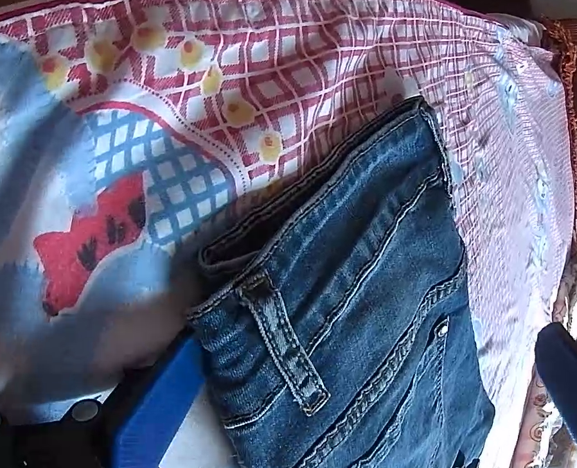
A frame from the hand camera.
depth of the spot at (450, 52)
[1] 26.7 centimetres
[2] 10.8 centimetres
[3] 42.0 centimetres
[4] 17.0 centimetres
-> [1]
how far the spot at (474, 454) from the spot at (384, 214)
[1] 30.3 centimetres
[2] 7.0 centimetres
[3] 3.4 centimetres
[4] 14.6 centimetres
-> [1]
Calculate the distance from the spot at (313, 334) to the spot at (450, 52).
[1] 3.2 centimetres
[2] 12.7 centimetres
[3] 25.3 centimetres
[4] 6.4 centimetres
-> [3]
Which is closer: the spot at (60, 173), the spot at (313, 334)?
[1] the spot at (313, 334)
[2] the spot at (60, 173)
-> [2]
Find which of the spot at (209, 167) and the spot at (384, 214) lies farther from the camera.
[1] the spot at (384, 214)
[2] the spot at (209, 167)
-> [1]
